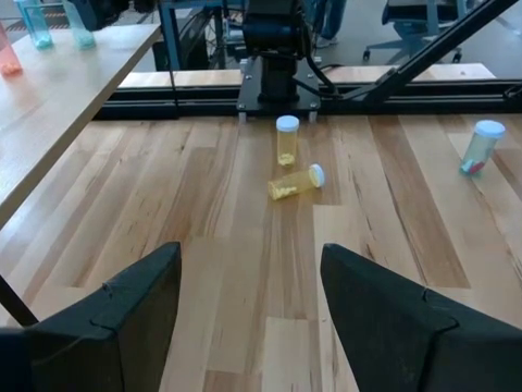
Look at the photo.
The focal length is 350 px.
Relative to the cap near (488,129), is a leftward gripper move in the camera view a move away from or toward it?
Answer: Away from.
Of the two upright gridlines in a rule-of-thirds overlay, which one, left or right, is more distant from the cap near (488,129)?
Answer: Left.
